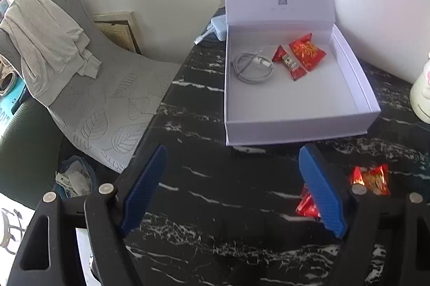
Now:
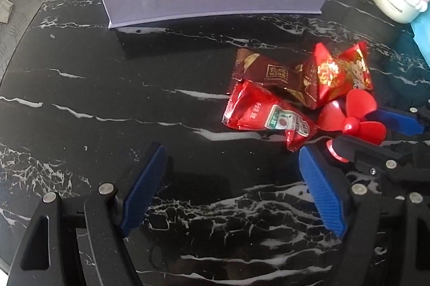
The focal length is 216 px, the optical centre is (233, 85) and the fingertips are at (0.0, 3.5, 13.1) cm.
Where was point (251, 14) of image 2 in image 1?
[319, 140]
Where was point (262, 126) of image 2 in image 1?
[317, 215]
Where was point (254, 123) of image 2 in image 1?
[312, 213]
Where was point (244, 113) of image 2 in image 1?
[308, 208]
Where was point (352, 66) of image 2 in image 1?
[376, 179]
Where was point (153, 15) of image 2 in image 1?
[258, 141]
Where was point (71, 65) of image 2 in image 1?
[198, 166]
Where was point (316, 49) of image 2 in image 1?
[355, 170]
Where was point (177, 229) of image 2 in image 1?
[262, 264]
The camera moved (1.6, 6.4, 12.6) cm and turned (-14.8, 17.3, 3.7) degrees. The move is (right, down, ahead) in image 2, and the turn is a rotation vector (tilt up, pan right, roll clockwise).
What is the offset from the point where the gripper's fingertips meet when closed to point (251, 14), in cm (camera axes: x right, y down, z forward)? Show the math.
Match in image 1: (319, 140)
Lens distortion: too large to triangulate
Estimated depth ≈ 20.3 cm
Right of the camera ≈ 1.8 cm
Down from the camera ≈ -7.0 cm
Offset = (right, down, depth) − fingertips = (1.8, -7.0, 20.3) − (0.0, 3.5, 13.1) = (1.8, -10.5, 7.2) cm
Between the fingers? no
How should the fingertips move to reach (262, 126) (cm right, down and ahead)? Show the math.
Match in image 1: (317, 215)
Lens distortion: too large to triangulate
Estimated depth ≈ 13.9 cm
Right of the camera = (x − centre x) × depth / focal length = (262 − 233) × 13.9 / 216 = 1.9 cm
Down from the camera = (y − centre y) × depth / focal length = (126 − 85) × 13.9 / 216 = 2.6 cm
Offset = (right, down, depth) − fingertips = (1.9, 2.6, 13.9) − (0.0, 3.5, 13.1) = (1.9, -0.9, 0.8) cm
Between the fingers? maybe
